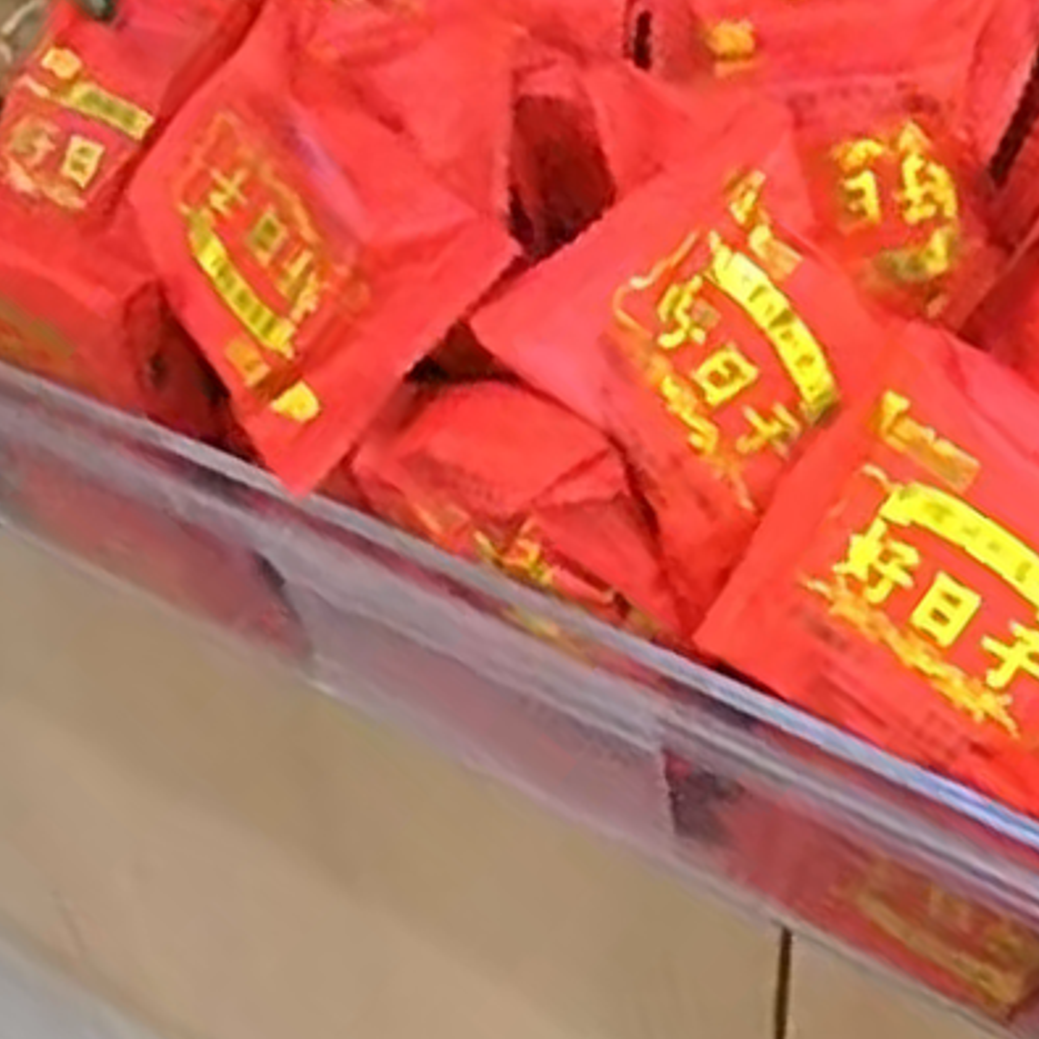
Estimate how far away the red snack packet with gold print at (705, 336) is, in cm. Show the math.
Edge pixels: (506, 285), (712, 602)
True size: about 6.6 cm
Apparent size = sqrt((712 - 506)^2 + (602 - 285)^2) = 378 px
Focal length: about 1700 px
Depth = focal length * true size / apparent size = 1700 * 6.6 / 378 = 29.7 cm
